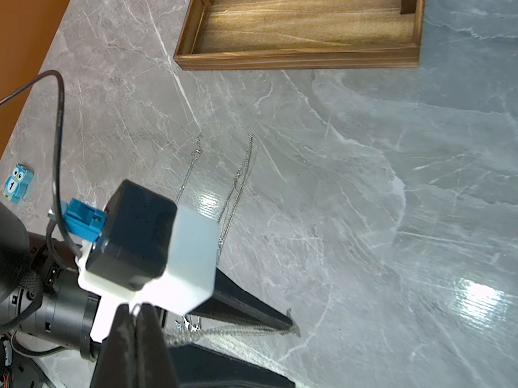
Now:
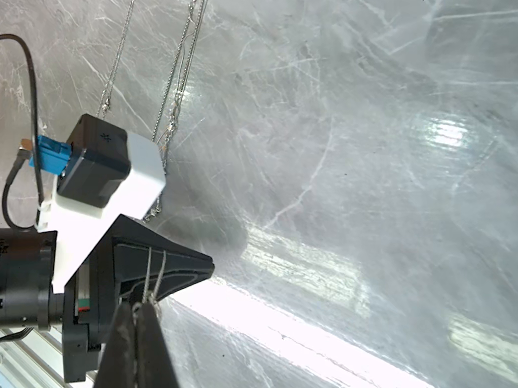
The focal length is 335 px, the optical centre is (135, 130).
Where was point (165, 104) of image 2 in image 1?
hidden
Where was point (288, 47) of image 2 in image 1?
[302, 226]
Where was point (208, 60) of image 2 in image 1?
[245, 220]
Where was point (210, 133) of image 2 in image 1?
[243, 275]
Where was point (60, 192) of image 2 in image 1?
moved
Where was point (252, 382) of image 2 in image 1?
out of view
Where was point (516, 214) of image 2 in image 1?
[453, 383]
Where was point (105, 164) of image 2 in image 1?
moved
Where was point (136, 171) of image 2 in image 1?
moved
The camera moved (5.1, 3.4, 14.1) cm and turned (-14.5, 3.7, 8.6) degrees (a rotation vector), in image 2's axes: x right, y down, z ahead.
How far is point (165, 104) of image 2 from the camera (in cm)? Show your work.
In image 1: hidden, so can't triangulate
Depth ≈ 31.5 cm
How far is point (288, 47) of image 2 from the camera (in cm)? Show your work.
In image 1: (302, 226)
Lens distortion: small, but non-square pixels can throw off triangulation
Depth ≈ 25.9 cm
